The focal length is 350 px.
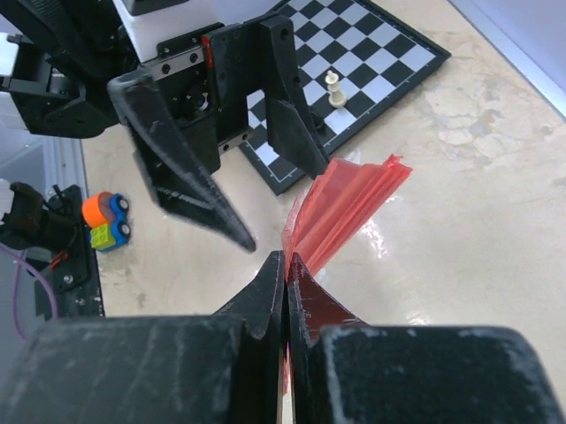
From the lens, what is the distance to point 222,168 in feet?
1.858

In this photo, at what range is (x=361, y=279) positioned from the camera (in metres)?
0.441

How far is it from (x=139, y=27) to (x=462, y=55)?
474 mm

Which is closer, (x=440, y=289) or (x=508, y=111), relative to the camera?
(x=440, y=289)

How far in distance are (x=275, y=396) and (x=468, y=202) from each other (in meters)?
0.433

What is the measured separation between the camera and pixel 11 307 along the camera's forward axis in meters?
0.607

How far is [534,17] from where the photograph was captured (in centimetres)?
44.9

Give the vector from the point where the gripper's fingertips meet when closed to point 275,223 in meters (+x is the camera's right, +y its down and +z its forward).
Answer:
(-0.020, -0.008, 0.354)

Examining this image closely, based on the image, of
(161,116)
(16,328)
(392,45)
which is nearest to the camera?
(161,116)

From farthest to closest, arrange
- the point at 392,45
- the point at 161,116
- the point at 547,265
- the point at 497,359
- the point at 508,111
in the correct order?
the point at 392,45
the point at 508,111
the point at 547,265
the point at 161,116
the point at 497,359

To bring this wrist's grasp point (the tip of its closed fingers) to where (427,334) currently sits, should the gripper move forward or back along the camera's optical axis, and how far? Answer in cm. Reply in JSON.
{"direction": "back", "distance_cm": 11.7}

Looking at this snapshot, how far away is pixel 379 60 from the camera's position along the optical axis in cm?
51.5

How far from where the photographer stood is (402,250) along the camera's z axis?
1.433ft

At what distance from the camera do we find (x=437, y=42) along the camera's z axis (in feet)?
1.700

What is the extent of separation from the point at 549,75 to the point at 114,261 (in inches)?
27.47

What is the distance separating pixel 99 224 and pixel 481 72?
62.0 centimetres

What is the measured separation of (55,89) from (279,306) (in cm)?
26.3

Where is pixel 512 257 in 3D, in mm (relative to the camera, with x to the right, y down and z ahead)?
(256, 46, 396)

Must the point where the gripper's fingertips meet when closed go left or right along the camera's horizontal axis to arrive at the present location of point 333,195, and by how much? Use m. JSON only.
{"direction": "right", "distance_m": 0.019}

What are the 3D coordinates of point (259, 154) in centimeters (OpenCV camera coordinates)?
(-4.6, -9.6, 52.9)

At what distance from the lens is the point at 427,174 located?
459 mm

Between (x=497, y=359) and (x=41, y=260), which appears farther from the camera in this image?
(x=41, y=260)

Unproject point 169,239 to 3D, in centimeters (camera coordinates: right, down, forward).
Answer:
(-19.3, 3.6, 55.5)

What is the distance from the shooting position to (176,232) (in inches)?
21.84

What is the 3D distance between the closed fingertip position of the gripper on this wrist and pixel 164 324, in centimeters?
11.6

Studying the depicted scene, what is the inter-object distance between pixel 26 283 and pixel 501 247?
2.467ft

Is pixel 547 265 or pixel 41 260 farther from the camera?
pixel 41 260
